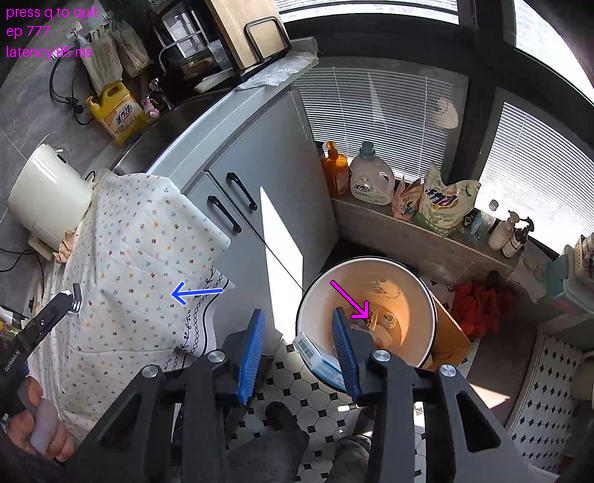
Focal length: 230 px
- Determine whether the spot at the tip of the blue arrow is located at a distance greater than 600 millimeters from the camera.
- No
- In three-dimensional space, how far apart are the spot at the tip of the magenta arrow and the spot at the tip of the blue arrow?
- 449 millimeters
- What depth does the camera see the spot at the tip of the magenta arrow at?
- 552 millimeters
